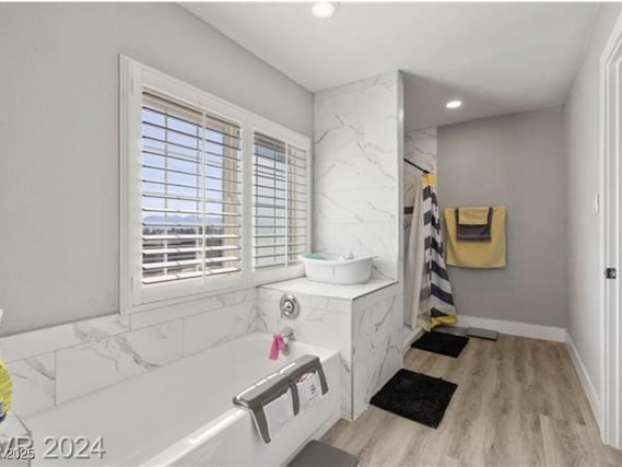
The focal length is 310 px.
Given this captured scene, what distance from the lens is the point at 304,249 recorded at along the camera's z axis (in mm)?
2774

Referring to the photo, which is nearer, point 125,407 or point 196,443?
point 196,443

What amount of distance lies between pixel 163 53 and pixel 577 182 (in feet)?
9.94

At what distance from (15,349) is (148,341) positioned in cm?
51

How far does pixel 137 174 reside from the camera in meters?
1.59

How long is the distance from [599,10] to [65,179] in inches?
112

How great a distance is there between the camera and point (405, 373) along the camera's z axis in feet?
7.96

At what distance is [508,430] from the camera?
174cm

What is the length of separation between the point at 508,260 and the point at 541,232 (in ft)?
1.40

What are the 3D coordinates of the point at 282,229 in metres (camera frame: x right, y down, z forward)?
(-0.22, -0.03, 2.51)

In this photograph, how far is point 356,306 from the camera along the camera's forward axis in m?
1.92

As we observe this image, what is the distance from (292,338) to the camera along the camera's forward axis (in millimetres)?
2106

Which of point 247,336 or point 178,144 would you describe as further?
point 247,336

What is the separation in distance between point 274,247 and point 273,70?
1.38 m

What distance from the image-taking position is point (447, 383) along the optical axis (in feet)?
7.44

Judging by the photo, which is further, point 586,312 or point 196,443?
point 586,312

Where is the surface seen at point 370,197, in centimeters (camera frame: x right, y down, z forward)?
(49, -30, 257)

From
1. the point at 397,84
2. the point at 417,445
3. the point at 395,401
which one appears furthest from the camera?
the point at 397,84

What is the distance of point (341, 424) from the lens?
186cm

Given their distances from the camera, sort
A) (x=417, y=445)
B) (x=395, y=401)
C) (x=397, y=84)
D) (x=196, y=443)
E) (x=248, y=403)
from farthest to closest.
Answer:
(x=397, y=84)
(x=395, y=401)
(x=417, y=445)
(x=248, y=403)
(x=196, y=443)

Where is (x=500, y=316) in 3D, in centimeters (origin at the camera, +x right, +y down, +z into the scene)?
(209, 91, 337)

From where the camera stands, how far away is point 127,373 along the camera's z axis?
157 centimetres

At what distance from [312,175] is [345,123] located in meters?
0.54
